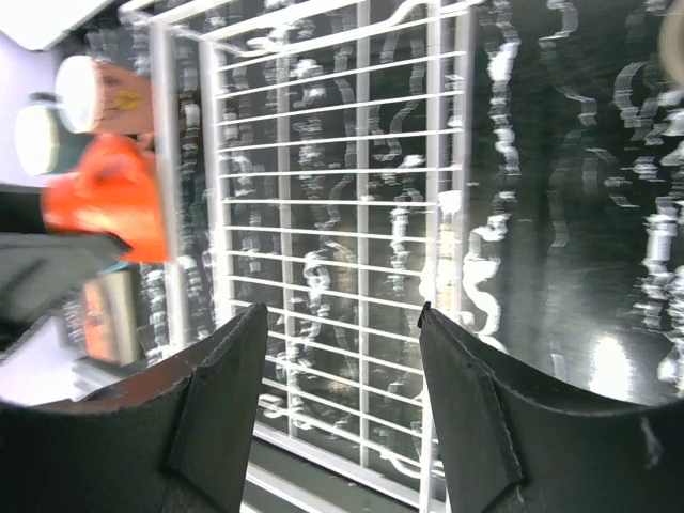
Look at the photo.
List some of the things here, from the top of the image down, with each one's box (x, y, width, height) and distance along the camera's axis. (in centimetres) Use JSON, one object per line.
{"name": "white wire rack", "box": [120, 0, 360, 513], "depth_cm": 40.0}
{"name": "brown cup", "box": [56, 56, 98, 79], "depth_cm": 44.2}
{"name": "beige round object", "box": [56, 56, 47, 78], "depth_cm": 45.4}
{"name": "beige round object", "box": [15, 105, 44, 70], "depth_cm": 50.3}

